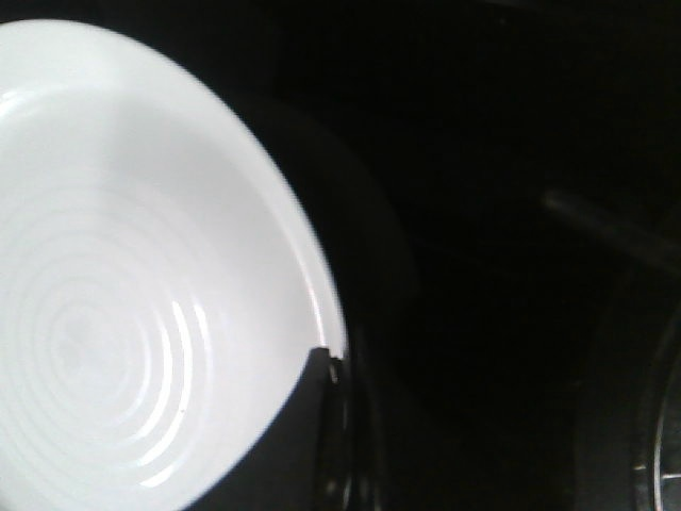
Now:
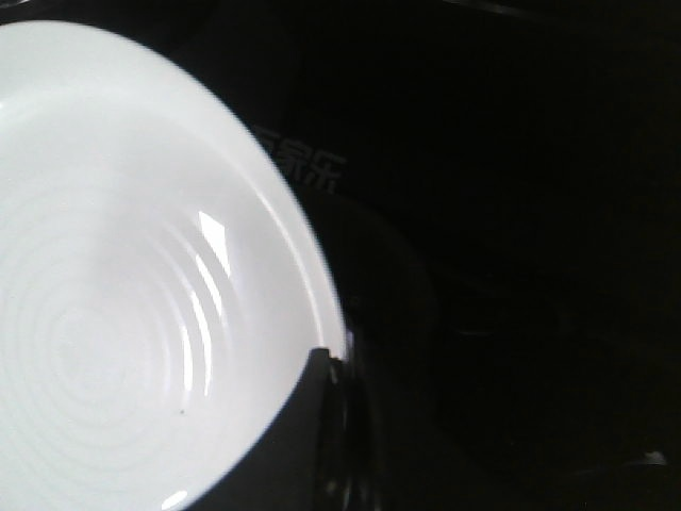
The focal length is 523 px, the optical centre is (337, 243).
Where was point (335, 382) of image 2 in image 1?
on the gripper
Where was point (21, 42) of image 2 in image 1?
moved
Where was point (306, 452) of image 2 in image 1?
on the gripper
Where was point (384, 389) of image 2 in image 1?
on the gripper
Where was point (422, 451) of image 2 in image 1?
on the gripper
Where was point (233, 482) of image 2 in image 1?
on the gripper
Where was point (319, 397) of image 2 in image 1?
on the gripper
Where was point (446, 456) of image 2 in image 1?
on the gripper
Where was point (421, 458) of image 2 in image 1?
on the gripper
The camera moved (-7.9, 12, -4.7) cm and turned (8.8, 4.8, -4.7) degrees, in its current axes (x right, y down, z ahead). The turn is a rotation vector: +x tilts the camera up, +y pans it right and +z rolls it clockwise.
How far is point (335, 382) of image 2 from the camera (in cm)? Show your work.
Match in image 1: it moves with the camera, so can't triangulate
Depth ≈ 9.0 cm
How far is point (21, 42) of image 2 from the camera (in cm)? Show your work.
Match in image 1: it moved, so can't triangulate
Depth ≈ 14.1 cm
